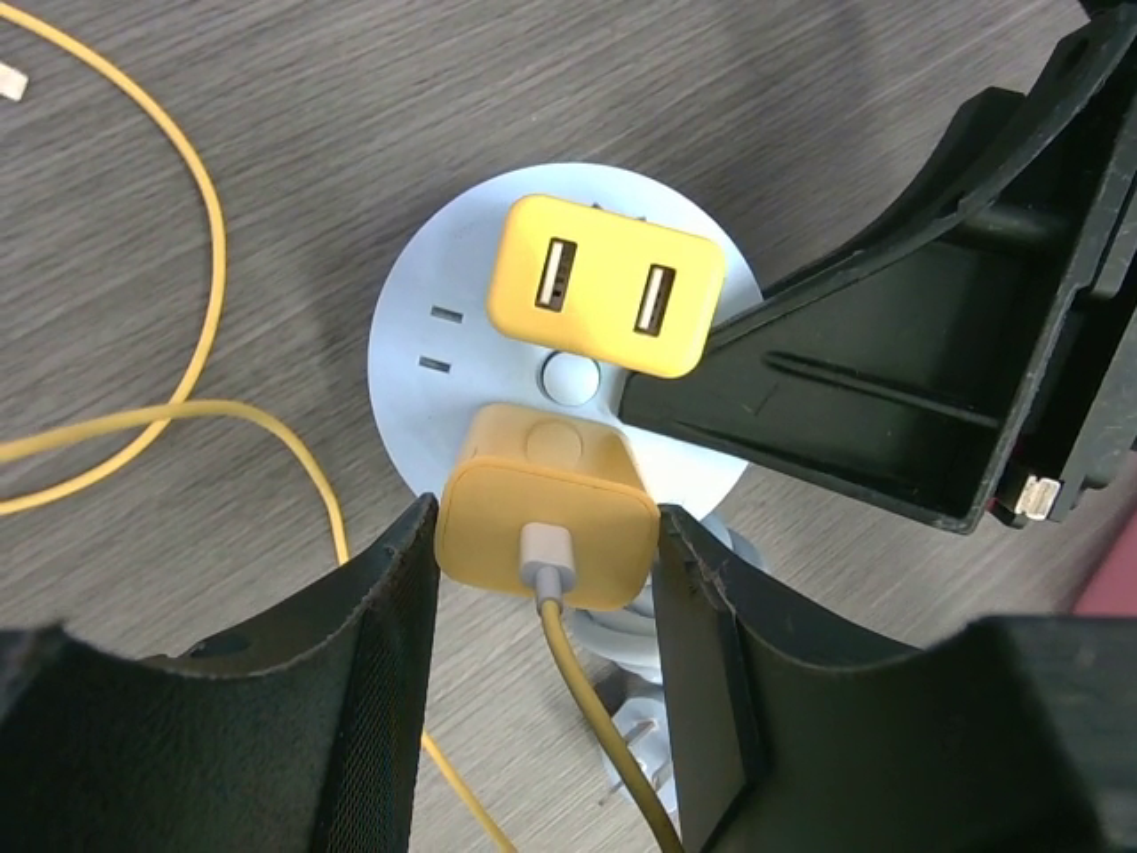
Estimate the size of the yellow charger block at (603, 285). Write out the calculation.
Physical size ≈ 3.9 cm
Edges: (497, 257), (710, 314)
Size in pixels = √((710 − 497)² + (314 − 257)²) = 220 px
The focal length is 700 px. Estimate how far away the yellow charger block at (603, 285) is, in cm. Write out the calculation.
Depth = focal length × physical size / size in pixels = 700 × 3.9 / 220 = 12.4 cm
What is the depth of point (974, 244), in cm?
14.0
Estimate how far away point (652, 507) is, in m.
0.134
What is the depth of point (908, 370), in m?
0.149
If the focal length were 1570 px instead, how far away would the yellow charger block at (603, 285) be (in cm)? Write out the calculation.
Depth = focal length × physical size / size in pixels = 1570 × 3.9 / 220 = 27.8 cm
